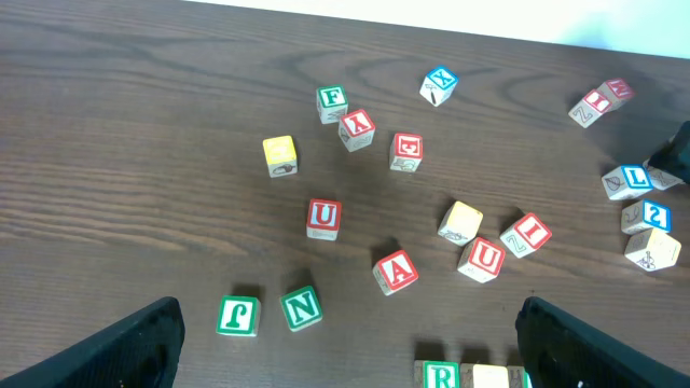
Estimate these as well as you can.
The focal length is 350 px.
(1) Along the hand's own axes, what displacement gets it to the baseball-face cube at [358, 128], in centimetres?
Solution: You'd move 1.1 centimetres right, 3.1 centimetres down and 30.2 centimetres forward.
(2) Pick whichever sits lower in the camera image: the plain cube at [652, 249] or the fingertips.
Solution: In the camera image, the fingertips appear lower than the plain cube at [652, 249].
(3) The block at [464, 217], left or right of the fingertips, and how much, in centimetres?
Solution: Estimate: 11.6 centimetres right.
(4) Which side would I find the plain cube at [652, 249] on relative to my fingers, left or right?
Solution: Looks like right.
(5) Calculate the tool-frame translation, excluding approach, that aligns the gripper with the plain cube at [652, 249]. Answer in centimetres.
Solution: To line the gripper up with the plain cube at [652, 249] in its own frame, it should move 31.2 centimetres right and 13.4 centimetres down.
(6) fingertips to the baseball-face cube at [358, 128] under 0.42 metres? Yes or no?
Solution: Yes.
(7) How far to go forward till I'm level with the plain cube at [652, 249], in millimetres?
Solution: Roughly 223 millimetres.
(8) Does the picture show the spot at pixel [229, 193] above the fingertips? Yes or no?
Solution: Yes.
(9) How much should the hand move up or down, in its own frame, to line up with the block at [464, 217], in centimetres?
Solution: The gripper's vertical error to the block at [464, 217], expressed in its own frame, is 10.1 centimetres down.
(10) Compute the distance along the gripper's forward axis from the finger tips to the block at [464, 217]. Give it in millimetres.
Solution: 232 millimetres from the fingertips.
